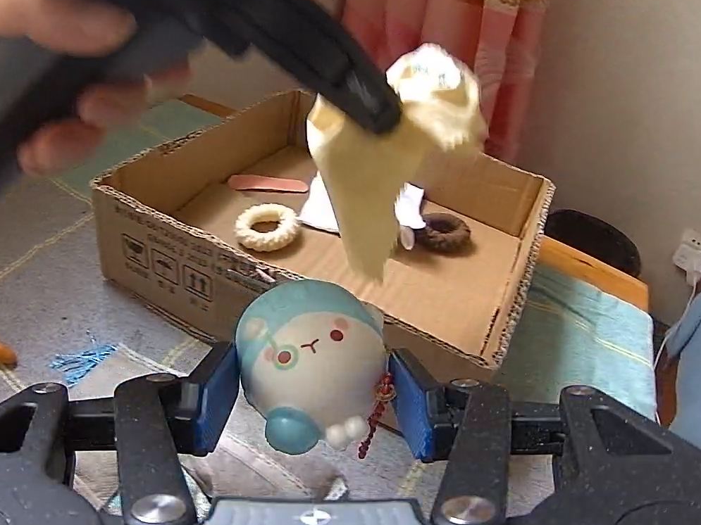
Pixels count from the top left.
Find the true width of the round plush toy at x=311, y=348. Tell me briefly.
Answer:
3.7 cm
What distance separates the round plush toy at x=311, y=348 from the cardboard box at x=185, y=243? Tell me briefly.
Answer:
Straight line: 17.1 cm.
